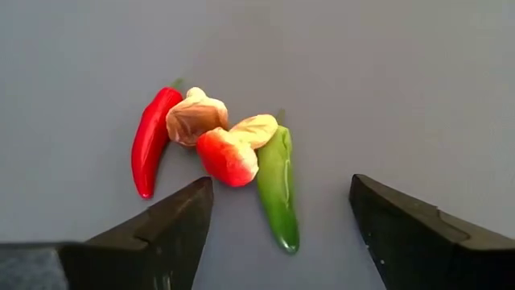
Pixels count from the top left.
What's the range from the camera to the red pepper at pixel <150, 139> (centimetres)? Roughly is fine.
11
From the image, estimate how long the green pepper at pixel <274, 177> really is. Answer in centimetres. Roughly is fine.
4
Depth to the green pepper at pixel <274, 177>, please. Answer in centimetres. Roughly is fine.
10
